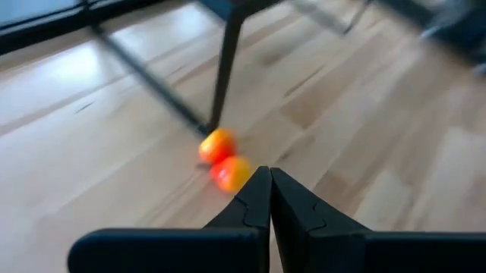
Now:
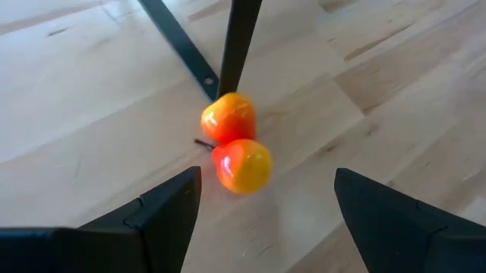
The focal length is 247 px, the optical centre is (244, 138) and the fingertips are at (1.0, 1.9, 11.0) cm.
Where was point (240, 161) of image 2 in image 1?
[231, 170]
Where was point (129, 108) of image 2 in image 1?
[147, 151]
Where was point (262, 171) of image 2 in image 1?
[246, 176]
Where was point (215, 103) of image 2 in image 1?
[208, 138]
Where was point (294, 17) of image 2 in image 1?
[246, 73]
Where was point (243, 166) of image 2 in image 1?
[234, 173]
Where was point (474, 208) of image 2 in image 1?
[375, 187]
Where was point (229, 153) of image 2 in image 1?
[223, 167]
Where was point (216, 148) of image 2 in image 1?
[212, 167]
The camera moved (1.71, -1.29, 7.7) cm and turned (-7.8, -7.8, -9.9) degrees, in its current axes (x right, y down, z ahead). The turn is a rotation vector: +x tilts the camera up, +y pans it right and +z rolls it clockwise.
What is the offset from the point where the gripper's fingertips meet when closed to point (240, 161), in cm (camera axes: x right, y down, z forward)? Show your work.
Match in image 1: (231, 170)
Lens distortion: small
Without the rotation = (231, 170) rotated by (7.8, 7.8, 9.9) degrees = (262, 137)
Disparity in y = 137 - 161 = -24 px
Pixels from centre = 137 - 138 = -1 px
Depth = (focal length · move down - pixels from centre · move ahead) / disparity = (247 · (-1.29) - (-1) · 7.7) / (-24) = (-318.63 - (-7.7)) / (-24) = -310.93 / (-24) = 13.0 cm
Right of the camera = (x - centre x) · depth / focal length = (240 - 244) · 13.0 / 247 = -0.2 cm
Down from the camera = (y - centre y) · depth / focal length = (161 - 138) · 13.0 / 247 = 1.2 cm
Offset = (right, down, depth) - fingertips = (-0.2, 1.2, 13.0) - (1.0, 1.9, 11.0) = (-1.2, -0.7, 2.0) cm
If I closed now, would that point be between the fingertips? no
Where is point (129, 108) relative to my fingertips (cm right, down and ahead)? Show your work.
Match in image 1: (147, 151)
Lens distortion: small
Without the rotation = (147, 151) rotated by (7.8, 7.8, 9.9) degrees = (186, 104)
Disparity in x = 186 - 129 = 57 px
Pixels from centre = 186 - 244 = -58 px
Depth = (focal length · move right - pixels from centre · move ahead) / disparity = (247 · 1.71 - (-58) · 7.7) / 57 = (422.37 - (-446.6)) / 57 = 868.97 / 57 = 15.2 cm
Right of the camera = (x - centre x) · depth / focal length = (129 - 244) · 15.2 / 247 = -7.1 cm
Down from the camera = (y - centre y) · depth / focal length = (108 - 138) · 15.2 / 247 = -1.8 cm
Offset = (right, down, depth) - fingertips = (-7.1, -1.8, 15.2) - (1.0, 1.9, 11.0) = (-8.1, -3.7, 4.2) cm
If I closed now, would that point be between the fingertips? no
